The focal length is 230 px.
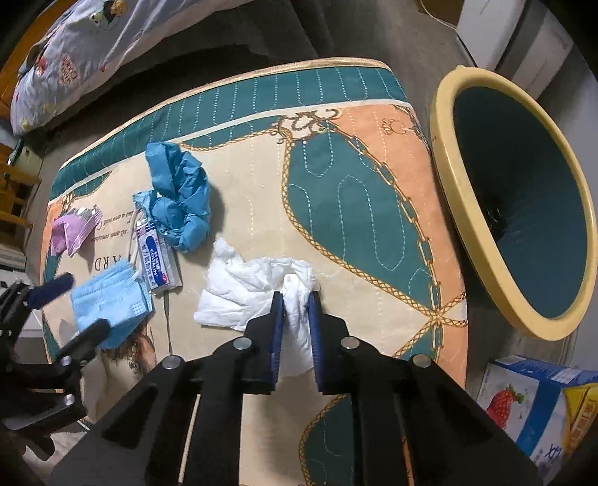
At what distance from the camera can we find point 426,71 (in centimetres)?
43.8

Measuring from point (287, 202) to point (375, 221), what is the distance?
0.058m

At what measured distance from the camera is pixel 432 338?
11.6cm

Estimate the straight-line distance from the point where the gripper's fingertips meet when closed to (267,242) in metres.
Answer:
0.045

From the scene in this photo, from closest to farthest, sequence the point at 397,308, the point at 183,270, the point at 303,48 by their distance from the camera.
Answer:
the point at 397,308, the point at 183,270, the point at 303,48

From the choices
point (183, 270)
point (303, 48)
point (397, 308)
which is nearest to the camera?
point (397, 308)

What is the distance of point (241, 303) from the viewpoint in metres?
0.132

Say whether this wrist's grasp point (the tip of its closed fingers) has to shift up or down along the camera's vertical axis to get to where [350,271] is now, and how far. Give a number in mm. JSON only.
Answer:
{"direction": "up", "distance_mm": 21}

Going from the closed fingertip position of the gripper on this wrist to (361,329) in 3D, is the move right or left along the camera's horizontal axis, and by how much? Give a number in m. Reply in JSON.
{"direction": "right", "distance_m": 0.038}

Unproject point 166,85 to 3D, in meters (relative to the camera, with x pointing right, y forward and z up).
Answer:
(-0.425, 0.528, 0.523)

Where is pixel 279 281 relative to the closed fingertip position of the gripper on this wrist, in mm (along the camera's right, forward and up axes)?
(-10, 0, 16)

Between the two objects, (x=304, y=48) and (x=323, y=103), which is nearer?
(x=323, y=103)

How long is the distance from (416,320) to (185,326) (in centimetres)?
15.4

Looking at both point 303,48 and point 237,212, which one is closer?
point 237,212

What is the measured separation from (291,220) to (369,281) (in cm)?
6.1

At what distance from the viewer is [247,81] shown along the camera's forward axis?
17.4 centimetres

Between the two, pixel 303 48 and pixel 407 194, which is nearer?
pixel 407 194

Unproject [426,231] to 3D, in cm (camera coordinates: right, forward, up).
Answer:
(8.3, 12.9, 0.8)

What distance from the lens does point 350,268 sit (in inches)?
5.29

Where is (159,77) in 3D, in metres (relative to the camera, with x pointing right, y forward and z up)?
(-0.484, 0.546, 0.594)

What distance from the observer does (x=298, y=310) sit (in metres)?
0.121

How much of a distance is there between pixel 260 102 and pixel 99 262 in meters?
0.216

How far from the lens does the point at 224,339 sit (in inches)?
5.39

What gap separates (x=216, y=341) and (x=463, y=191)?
178 mm

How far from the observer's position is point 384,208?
13.6 cm

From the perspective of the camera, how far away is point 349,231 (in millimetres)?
138

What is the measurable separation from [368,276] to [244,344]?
0.085 m
